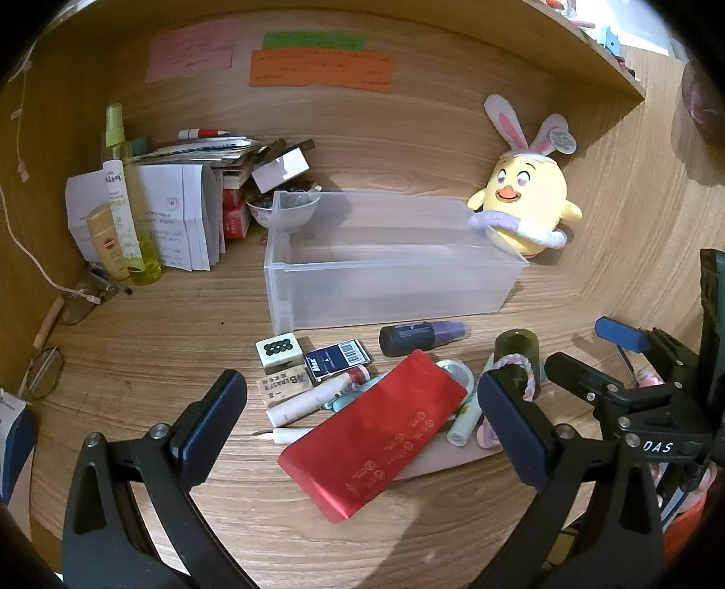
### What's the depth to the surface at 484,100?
35.9 centimeters

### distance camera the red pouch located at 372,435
15.4 centimeters

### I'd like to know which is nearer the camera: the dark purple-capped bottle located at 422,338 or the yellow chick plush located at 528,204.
the dark purple-capped bottle

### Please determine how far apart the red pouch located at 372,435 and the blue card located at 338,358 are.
8.2 centimeters

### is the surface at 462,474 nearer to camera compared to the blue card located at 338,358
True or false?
true

